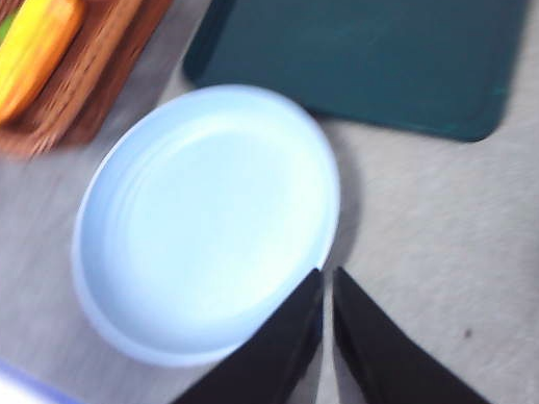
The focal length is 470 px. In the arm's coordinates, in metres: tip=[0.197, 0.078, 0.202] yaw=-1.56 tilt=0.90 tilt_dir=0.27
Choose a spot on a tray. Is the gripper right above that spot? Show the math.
Tray: at (368, 39)
Where the gripper would land: (421, 358)
Offset right in the picture ≈ -0.017 m
Offset up in the picture ≈ 0.234 m
Picture right, in the arm's axes = (cos(yaw), sin(yaw)) = (cos(-1.56), sin(-1.56)) = (0.011, -1.000)
Picture up, in the arm's axes = (-sin(yaw), cos(yaw)) = (1.000, 0.011)
Move = offset right × picture right + offset up × picture up = -0.017 × (0.011, -1.000) + 0.234 × (1.000, 0.011) = (0.234, 0.020) m
Goal = tip + move = (0.197, 0.078) + (0.234, 0.020) = (0.431, 0.098) m
Length of the move = √(0.234² + 0.020²) = 0.235 m
Lined up (within 0.02 m)? 0.235 ≥ 0.02, so no
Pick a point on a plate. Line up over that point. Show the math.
Plate: at (208, 221)
Where the gripper would land: (421, 358)
Offset right in the picture ≈ -0.145 m
Offset up in the picture ≈ 0.097 m
Picture right, in the arm's axes = (cos(yaw), sin(yaw)) = (cos(-1.56), sin(-1.56)) = (0.011, -1.000)
Picture up, in the arm's axes = (-sin(yaw), cos(yaw)) = (1.000, 0.011)
Move = offset right × picture right + offset up × picture up = -0.145 × (0.011, -1.000) + 0.097 × (1.000, 0.011) = (0.095, 0.146) m
Goal = tip + move = (0.197, 0.078) + (0.095, 0.146) = (0.292, 0.224) m
Length of the move = √(0.095² + 0.146²) = 0.174 m
Lined up to begin with (within 0.02 m)? 0.174 ≥ 0.02, so no
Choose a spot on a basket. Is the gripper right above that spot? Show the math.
Basket: at (110, 34)
Where the gripper would land: (421, 358)
Offset right in the picture ≈ -0.206 m
Offset up in the picture ≈ 0.229 m
Picture right, in the arm's axes = (cos(yaw), sin(yaw)) = (cos(-1.56), sin(-1.56)) = (0.011, -1.000)
Picture up, in the arm's axes = (-sin(yaw), cos(yaw)) = (1.000, 0.011)
Move = offset right × picture right + offset up × picture up = -0.206 × (0.011, -1.000) + 0.229 × (1.000, 0.011) = (0.227, 0.209) m
Goal = tip + move = (0.197, 0.078) + (0.227, 0.209) = (0.424, 0.287) m
Length of the move = √(0.227² + 0.209²) = 0.309 m
Lined up (within 0.02 m)? 0.309 ≥ 0.02, so no
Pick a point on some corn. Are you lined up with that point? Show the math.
Corn: at (31, 50)
Where the gripper would land: (421, 358)
Offset right in the picture ≈ -0.307 m
Offset up in the picture ≈ 0.253 m
Picture right, in the arm's axes = (cos(yaw), sin(yaw)) = (cos(-1.56), sin(-1.56)) = (0.011, -1.000)
Picture up, in the arm's axes = (-sin(yaw), cos(yaw)) = (1.000, 0.011)
Move = offset right × picture right + offset up × picture up = -0.307 × (0.011, -1.000) + 0.253 × (1.000, 0.011) = (0.250, 0.310) m
Goal = tip + move = (0.197, 0.078) + (0.250, 0.310) = (0.447, 0.388) m
Length of the move = √(0.250² + 0.310²) = 0.398 m
Lined up (within 0.02 m)? 0.398 ≥ 0.02, so no
